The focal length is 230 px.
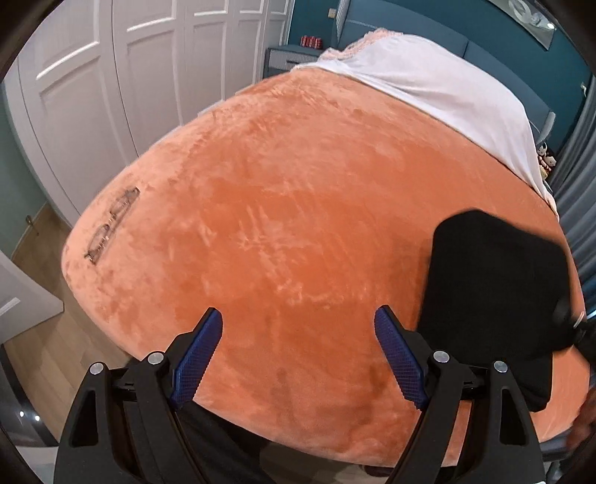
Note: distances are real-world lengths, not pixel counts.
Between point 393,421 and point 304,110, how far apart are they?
0.655 m

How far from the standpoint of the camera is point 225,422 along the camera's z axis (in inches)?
7.18

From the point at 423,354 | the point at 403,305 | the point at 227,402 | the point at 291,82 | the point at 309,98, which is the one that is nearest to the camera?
the point at 423,354

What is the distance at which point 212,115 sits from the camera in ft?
1.470

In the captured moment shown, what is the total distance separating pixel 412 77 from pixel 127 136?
1327 mm

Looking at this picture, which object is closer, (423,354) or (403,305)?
(423,354)

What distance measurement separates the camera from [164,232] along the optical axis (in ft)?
0.860

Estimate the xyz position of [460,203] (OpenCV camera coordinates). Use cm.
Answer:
(37.4, -10.7, 43.3)

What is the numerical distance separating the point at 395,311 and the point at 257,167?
0.301 m

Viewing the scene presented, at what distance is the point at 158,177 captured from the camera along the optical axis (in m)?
0.313

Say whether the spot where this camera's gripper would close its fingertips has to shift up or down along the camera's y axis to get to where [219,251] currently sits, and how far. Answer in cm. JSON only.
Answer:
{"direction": "up", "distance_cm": 3.3}

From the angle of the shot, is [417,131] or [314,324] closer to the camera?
[314,324]

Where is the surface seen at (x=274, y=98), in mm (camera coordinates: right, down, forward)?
(-70, -426, 543)

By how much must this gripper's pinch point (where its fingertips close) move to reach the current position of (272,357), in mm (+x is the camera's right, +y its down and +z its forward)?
(-27, 72, 81)

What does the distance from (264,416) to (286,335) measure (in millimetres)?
89

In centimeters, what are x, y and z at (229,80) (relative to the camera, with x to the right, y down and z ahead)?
(-45.9, -110.6, 115.9)

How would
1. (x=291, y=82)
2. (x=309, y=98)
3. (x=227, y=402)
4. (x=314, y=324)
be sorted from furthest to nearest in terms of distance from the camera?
(x=291, y=82) > (x=309, y=98) > (x=314, y=324) > (x=227, y=402)

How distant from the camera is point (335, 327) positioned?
0.787 feet

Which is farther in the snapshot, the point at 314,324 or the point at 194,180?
the point at 194,180

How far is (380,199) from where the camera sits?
0.376 metres

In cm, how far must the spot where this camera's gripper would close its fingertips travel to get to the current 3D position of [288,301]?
11.9

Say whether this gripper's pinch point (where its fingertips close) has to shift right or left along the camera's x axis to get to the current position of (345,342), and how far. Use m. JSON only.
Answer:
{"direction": "right", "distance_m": 0.050}

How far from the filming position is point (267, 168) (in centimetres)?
36.6

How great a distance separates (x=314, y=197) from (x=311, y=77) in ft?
2.339

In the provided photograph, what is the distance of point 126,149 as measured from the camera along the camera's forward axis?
2.462ft

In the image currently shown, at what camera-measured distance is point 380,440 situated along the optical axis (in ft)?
0.582

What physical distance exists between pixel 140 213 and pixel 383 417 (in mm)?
405
